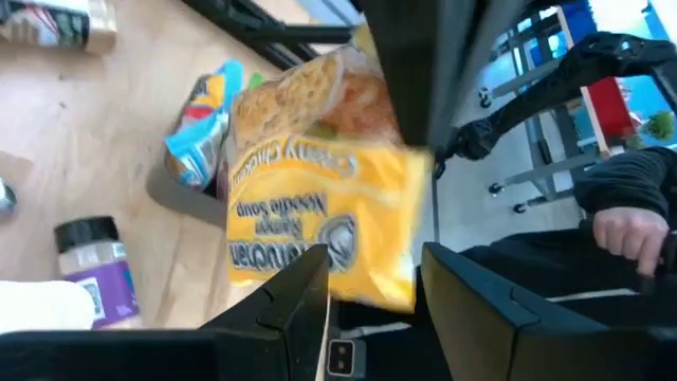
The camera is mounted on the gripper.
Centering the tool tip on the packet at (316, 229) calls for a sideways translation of 1.9 cm left.
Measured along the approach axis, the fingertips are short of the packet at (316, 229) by 2.1 cm.
